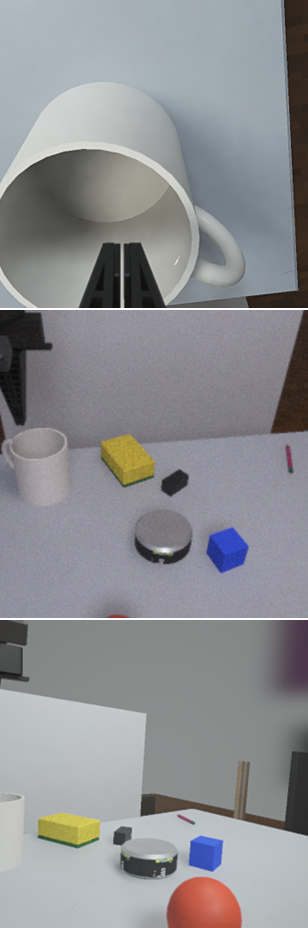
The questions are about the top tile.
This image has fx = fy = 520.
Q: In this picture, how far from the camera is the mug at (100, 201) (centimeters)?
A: 31 cm
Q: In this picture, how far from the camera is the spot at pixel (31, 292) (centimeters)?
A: 23 cm
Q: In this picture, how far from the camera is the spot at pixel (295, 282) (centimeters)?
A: 34 cm
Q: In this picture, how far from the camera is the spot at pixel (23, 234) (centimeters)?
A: 25 cm
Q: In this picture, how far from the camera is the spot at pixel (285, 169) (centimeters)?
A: 31 cm
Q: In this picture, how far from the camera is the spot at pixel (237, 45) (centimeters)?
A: 28 cm
